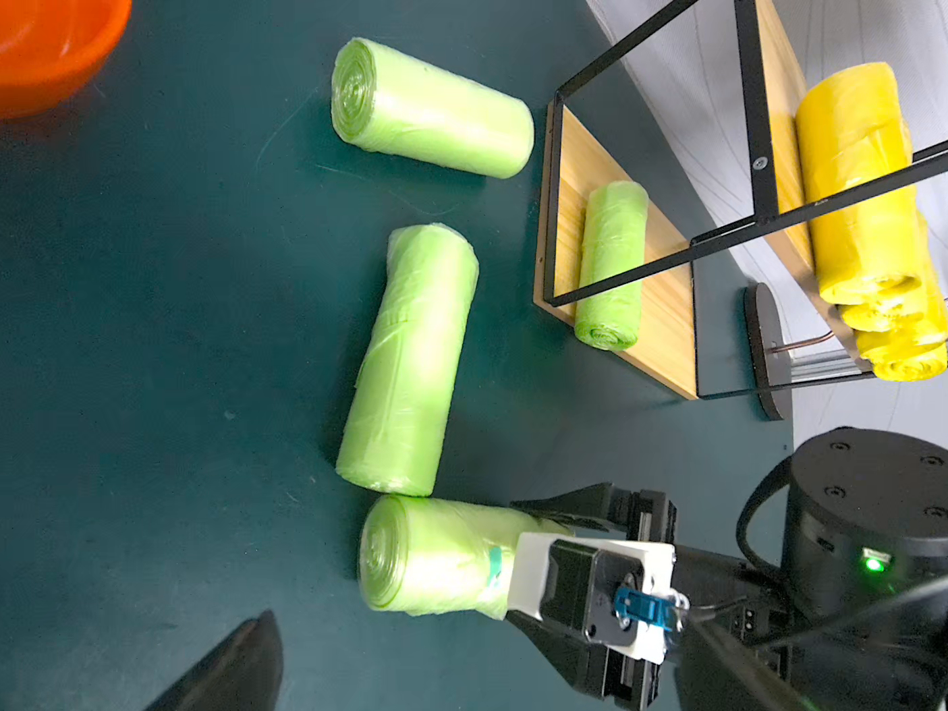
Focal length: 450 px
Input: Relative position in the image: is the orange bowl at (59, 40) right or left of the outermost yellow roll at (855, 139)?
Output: left
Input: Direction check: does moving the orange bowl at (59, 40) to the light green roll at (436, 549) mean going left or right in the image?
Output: right
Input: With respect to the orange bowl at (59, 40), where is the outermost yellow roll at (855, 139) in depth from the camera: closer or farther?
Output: farther
